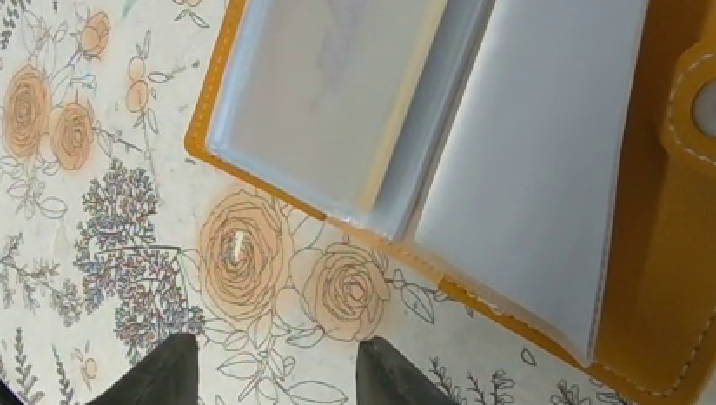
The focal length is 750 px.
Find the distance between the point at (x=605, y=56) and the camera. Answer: 0.151 metres
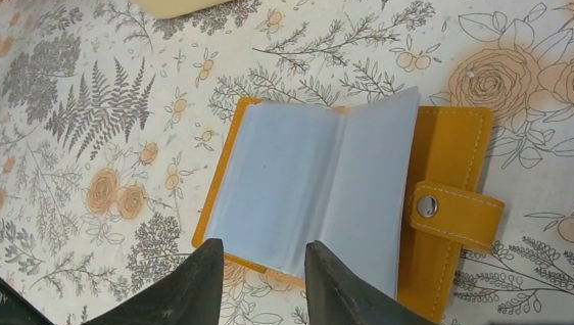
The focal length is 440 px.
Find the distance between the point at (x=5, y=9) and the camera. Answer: 0.585 metres
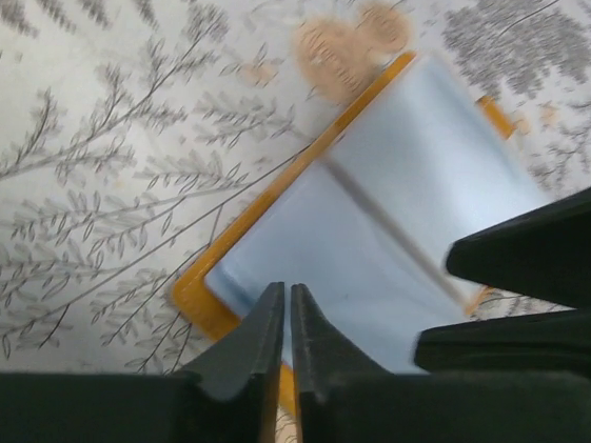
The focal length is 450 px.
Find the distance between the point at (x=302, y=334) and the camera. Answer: 0.098 metres
